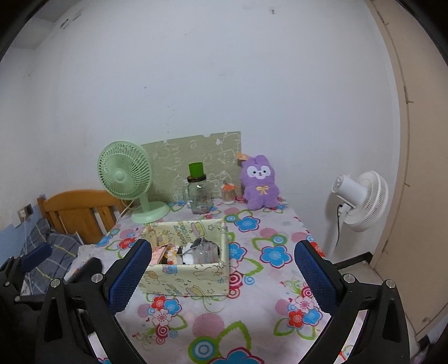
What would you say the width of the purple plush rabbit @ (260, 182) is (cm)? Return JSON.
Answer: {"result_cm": 13.4}
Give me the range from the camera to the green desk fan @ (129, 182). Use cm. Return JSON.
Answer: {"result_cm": 51.6}
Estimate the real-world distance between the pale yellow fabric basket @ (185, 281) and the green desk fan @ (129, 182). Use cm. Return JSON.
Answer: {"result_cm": 39.2}
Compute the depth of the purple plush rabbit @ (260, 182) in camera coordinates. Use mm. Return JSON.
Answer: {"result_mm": 627}
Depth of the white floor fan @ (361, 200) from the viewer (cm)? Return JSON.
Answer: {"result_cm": 56.9}
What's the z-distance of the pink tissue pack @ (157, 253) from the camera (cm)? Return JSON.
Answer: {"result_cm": 35.1}
